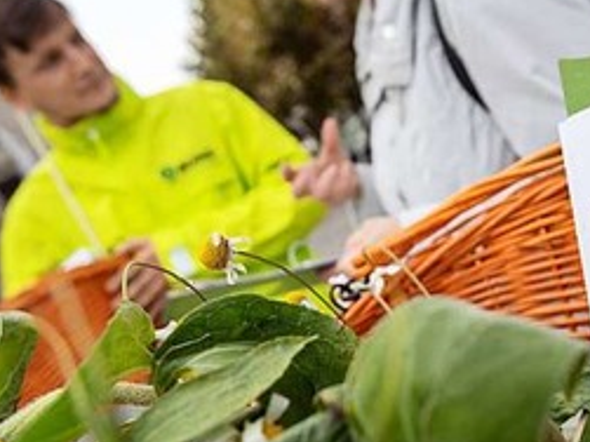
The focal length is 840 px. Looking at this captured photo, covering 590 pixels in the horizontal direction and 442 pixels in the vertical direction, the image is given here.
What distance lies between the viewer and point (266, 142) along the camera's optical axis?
2106mm

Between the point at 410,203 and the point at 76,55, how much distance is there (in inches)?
41.4

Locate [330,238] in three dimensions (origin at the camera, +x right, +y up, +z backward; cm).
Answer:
(8, -4, -190)

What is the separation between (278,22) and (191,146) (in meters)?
3.35

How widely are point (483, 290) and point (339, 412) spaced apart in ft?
1.35

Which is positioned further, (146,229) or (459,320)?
(146,229)

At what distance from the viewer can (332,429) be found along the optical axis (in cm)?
33

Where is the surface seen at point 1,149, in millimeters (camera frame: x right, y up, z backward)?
(-3175, 781, -9951)

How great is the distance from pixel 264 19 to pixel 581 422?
199 inches

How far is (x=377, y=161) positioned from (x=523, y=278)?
781 millimetres

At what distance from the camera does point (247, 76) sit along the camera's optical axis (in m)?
5.42

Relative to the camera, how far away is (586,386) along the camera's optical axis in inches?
23.3

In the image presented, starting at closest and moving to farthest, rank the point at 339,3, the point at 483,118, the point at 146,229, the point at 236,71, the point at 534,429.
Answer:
the point at 534,429 → the point at 483,118 → the point at 339,3 → the point at 146,229 → the point at 236,71

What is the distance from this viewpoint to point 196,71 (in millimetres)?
6222

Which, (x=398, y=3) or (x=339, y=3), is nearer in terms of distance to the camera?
(x=398, y=3)

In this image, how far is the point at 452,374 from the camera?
285mm

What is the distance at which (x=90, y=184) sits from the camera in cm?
215

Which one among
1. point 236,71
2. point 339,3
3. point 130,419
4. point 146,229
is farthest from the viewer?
point 236,71

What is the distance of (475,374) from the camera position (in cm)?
28

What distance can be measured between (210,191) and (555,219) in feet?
4.90

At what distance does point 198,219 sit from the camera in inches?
78.5

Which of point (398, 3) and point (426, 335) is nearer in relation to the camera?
point (426, 335)

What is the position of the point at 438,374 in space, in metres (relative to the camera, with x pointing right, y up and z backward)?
(0.05, -0.05, -0.29)
